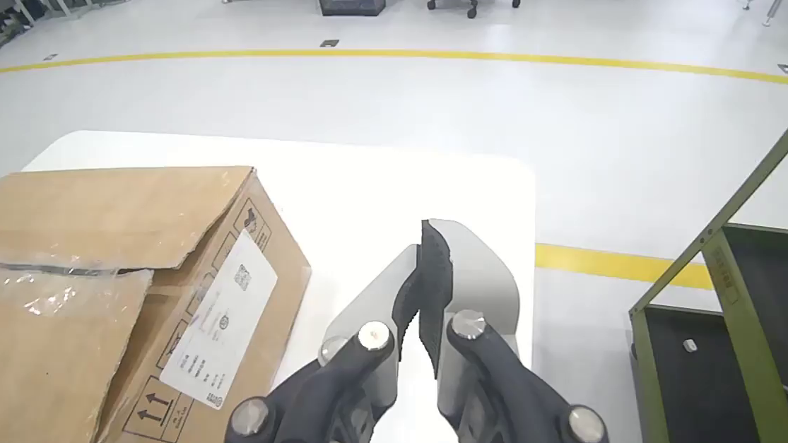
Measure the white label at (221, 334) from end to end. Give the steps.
Physical span ≈ 12.7 cm
Opposite edges: (188, 395), (264, 256)
Apparent span = √((264 − 188)² + (395 − 256)²) = 158 px
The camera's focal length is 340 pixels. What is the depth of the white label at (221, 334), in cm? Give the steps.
Depth = focal length × physical span ÷ apparent span = 340 × 12.7 ÷ 158 = 27.3 cm
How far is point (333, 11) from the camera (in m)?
2.585
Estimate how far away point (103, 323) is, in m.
0.207
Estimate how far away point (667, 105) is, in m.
1.686
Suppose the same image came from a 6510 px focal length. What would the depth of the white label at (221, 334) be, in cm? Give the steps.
Depth = focal length × physical span ÷ apparent span = 6510 × 12.7 ÷ 158 = 523.3 cm
